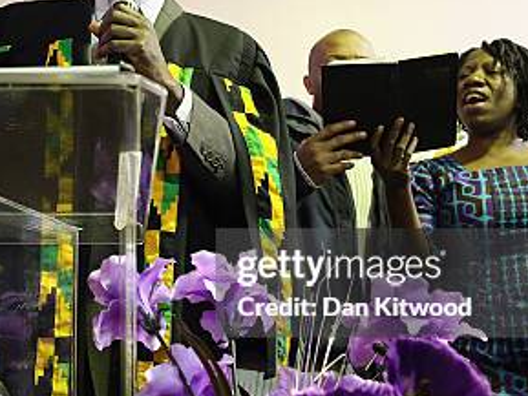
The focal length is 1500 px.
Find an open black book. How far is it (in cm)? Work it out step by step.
Location: (395, 95)
Opposite edges: (322, 90), (455, 101)
Size in pixels = √((455 − 322)² + (101 − 90)²) = 133 px
Physical size ≈ 24.8 cm
Distance from the camera = focal length × physical size ÷ size in pixels = 1500 × 24.8 ÷ 133 = 279.7 cm
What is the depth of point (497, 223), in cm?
300.2
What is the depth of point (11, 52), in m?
2.739
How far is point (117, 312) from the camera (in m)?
1.790
